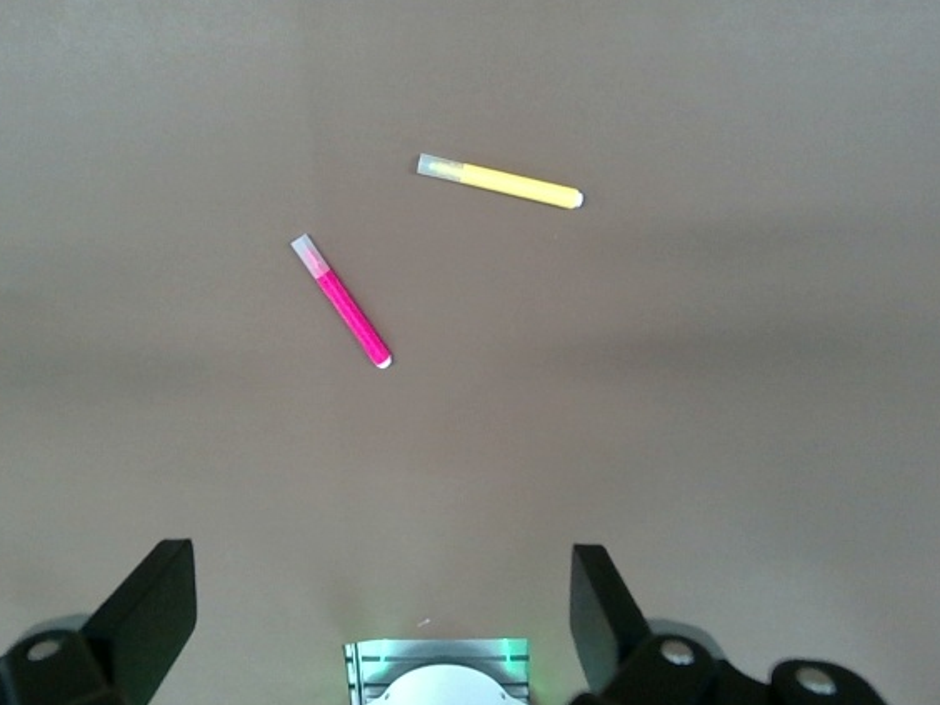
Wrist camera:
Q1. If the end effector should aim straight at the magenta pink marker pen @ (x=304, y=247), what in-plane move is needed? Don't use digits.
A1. left: nine centimetres / up: eight centimetres

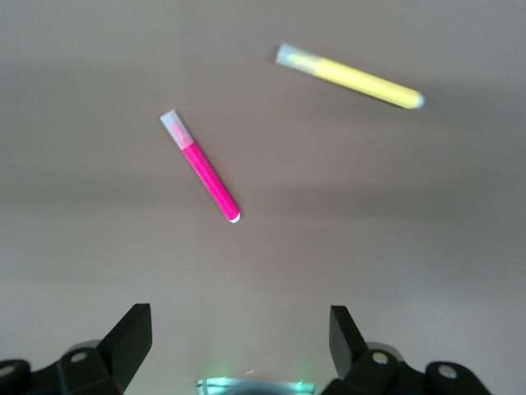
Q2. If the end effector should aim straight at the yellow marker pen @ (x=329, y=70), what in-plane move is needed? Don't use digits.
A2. right: seven centimetres / up: sixteen centimetres

